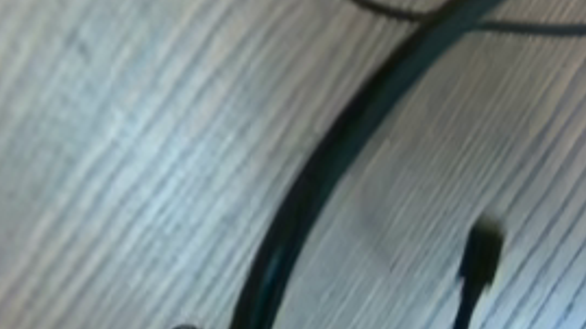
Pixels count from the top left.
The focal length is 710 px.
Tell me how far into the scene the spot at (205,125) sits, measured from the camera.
~31 centimetres.
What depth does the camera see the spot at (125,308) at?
~32 centimetres.
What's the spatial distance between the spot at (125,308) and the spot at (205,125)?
~9 centimetres.
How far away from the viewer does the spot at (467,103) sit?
~31 centimetres.
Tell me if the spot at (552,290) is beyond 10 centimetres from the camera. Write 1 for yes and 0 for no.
1
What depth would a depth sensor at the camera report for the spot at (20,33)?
~30 centimetres.
